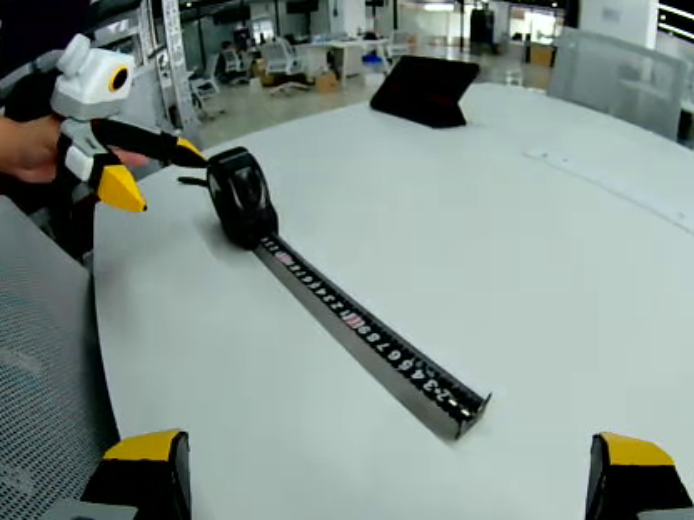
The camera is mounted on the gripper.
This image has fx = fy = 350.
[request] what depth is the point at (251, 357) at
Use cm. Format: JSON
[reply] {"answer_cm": 22.9}
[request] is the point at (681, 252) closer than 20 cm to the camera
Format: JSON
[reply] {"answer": false}
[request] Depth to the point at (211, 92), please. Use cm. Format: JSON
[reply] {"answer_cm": 444.5}
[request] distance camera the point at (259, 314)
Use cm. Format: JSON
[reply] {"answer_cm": 26.1}
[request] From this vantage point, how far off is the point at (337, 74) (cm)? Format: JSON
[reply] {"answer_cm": 424.3}
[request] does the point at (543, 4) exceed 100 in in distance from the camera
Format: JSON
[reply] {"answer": true}
